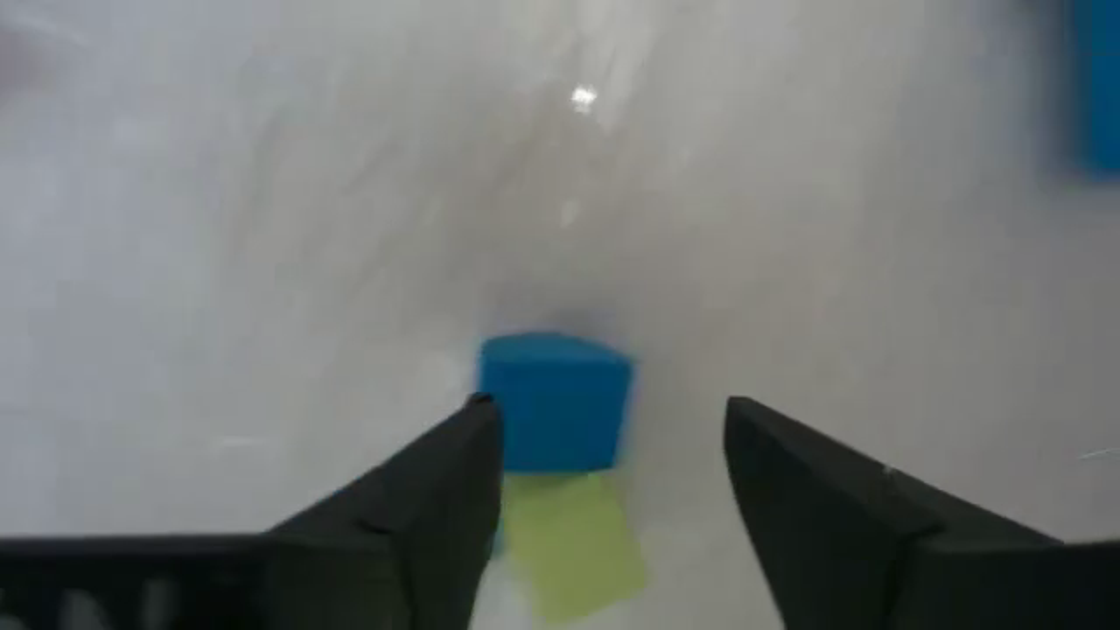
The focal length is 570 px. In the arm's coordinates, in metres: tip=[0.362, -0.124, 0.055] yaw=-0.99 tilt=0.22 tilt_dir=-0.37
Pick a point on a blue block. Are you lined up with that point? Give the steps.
Blue block: pixel (555, 403)
Going straight down, the gripper lands at: (598, 391)
Error right in the image ≈ -0.010 m
Error up in the image ≈ -0.002 m
Image right, in the arm's axes = (cos(yaw), sin(yaw)) = (cos(-0.99), sin(-0.99)) = (0.549, -0.836)
Image up, in the arm's axes = (-sin(yaw), cos(yaw)) = (0.836, 0.549)
Move = error right · image right + error up · image up = -0.010 · (0.549, -0.836) + (-0.002) · (0.836, 0.549) = (-0.007, 0.007) m
Goal = tip + move = (0.362, -0.124) + (-0.007, 0.007) = (0.355, -0.117) m
Distance to move = √((-0.007)² + 0.007²) = 0.010 m
Lined up (within 0.02 m)? 0.010 < 0.02, so yes
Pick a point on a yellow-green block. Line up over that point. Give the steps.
Yellow-green block: pixel (569, 545)
Going straight down, the gripper lands at: (598, 391)
Error right in the image ≈ -0.006 m
Error up in the image ≈ -0.042 m
Image right, in the arm's axes = (cos(yaw), sin(yaw)) = (cos(-0.99), sin(-0.99)) = (0.549, -0.836)
Image up, in the arm's axes = (-sin(yaw), cos(yaw)) = (0.836, 0.549)
Move = error right · image right + error up · image up = -0.006 · (0.549, -0.836) + (-0.042) · (0.836, 0.549) = (-0.038, -0.018) m
Goal = tip + move = (0.362, -0.124) + (-0.038, -0.018) = (0.324, -0.142) m
Distance to move = √((-0.038)² + (-0.018)²) = 0.042 m
Lined up already (within 0.02 m)? 0.042 ≥ 0.02, so no
